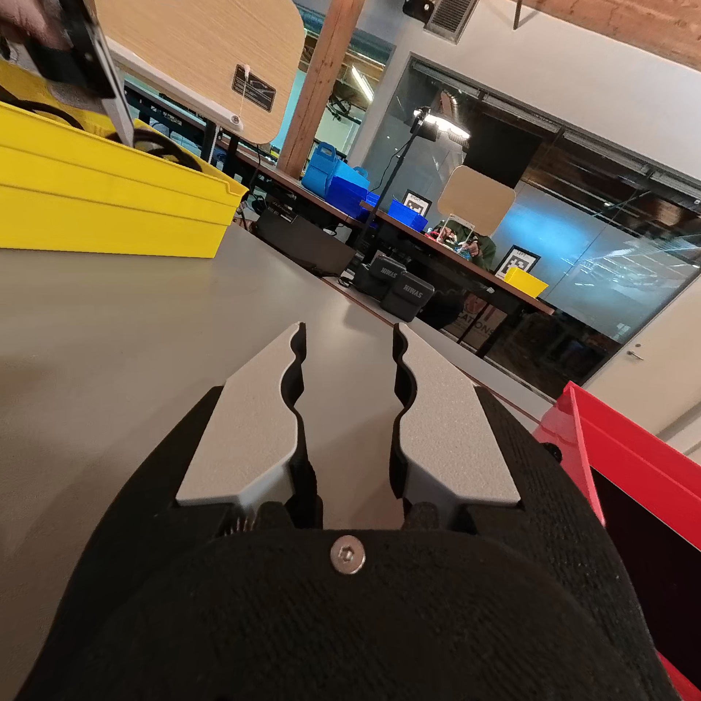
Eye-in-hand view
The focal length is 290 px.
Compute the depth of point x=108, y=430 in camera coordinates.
About 6.1 inches.
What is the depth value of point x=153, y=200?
About 11.3 inches.
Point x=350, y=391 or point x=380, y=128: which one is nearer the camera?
Point x=350, y=391.
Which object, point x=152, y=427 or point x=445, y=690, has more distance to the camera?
Point x=152, y=427.
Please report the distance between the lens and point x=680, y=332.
About 119.5 inches.
